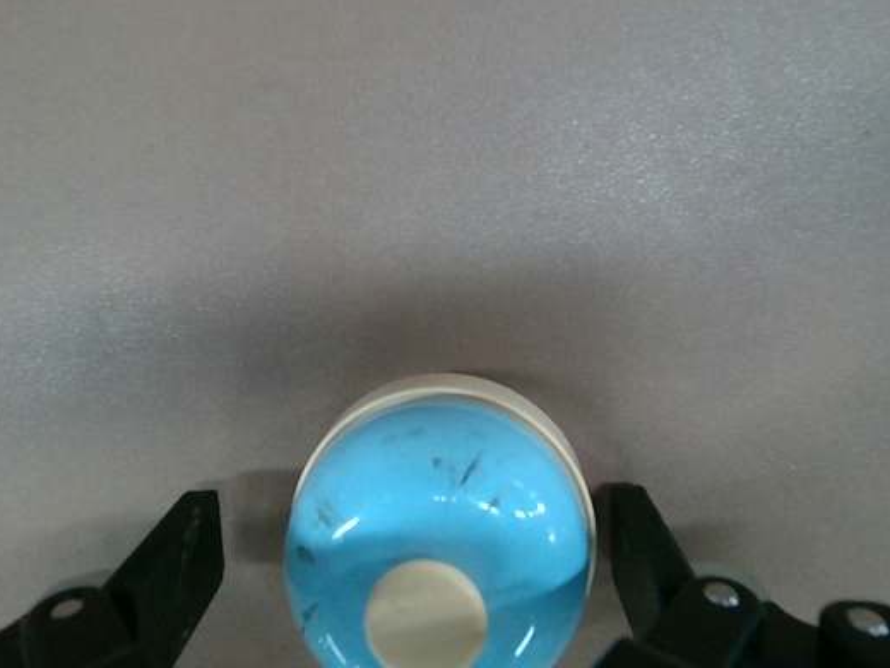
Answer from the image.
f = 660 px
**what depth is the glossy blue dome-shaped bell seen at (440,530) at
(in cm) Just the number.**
10.9

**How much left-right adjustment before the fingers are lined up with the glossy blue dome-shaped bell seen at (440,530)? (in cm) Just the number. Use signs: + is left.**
-0.7

